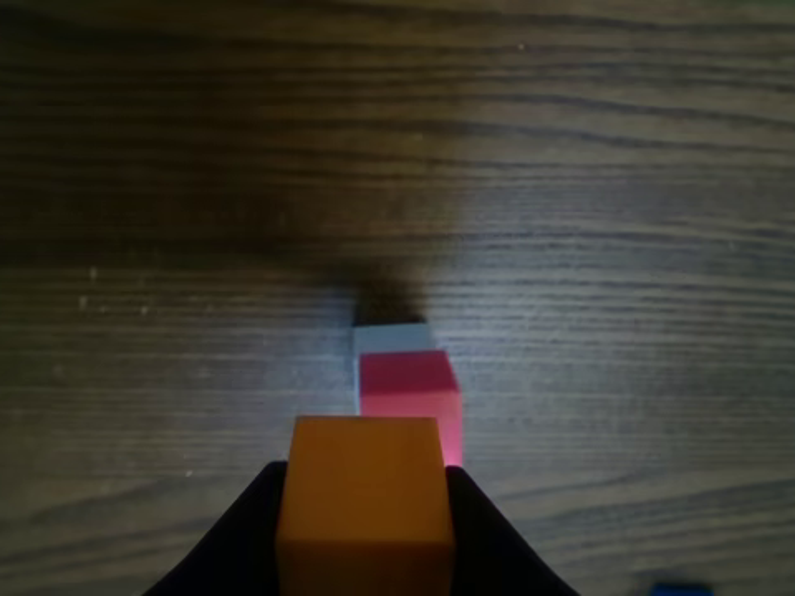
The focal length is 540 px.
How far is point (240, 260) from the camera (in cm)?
17.6
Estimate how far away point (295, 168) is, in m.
0.167
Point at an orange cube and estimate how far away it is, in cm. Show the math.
Position in the image: (363, 523)
Edges: (282, 506), (448, 506)
Span in pixels = 448 - 282 = 166 px
True span ≈ 2.5 cm
Depth = focal length * true span / span in pixels = 540 * 2.5 / 166 = 8.1 cm
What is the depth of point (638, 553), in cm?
21.1
